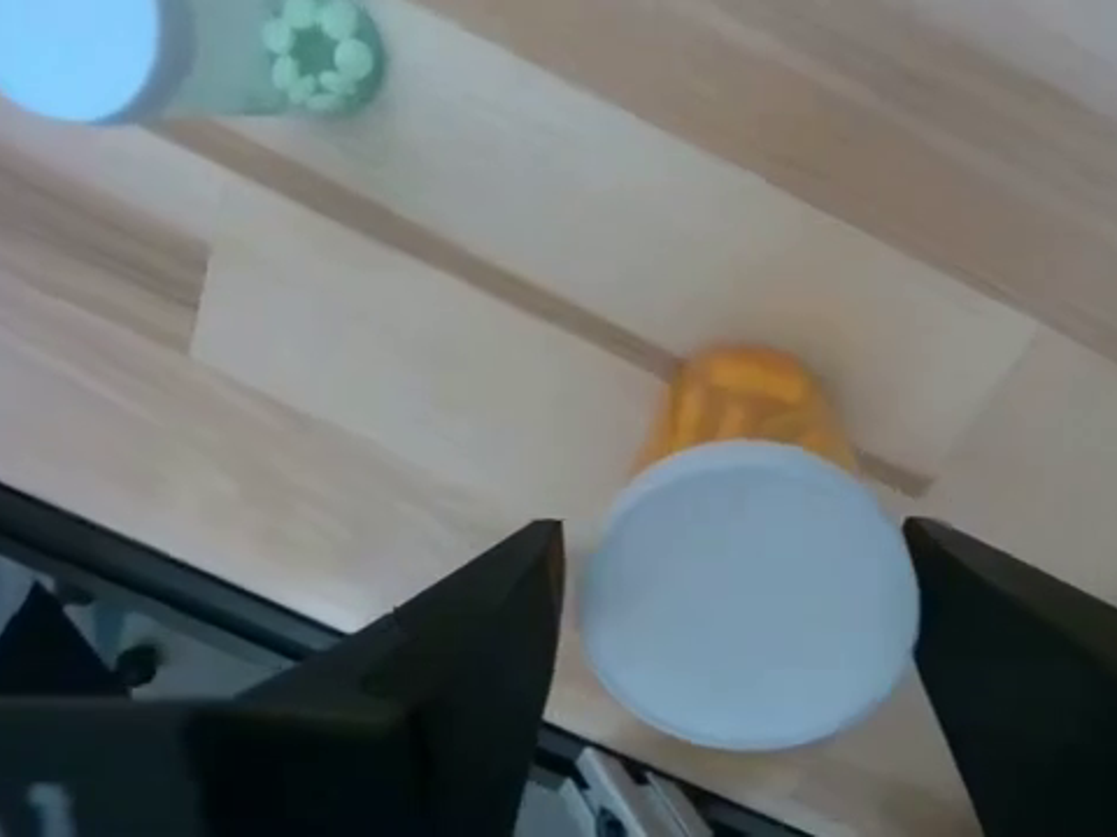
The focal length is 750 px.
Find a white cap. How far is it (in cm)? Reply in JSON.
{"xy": [750, 582], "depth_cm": 9.4}
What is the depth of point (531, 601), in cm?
8.8
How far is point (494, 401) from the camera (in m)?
0.16
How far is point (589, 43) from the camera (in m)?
0.13
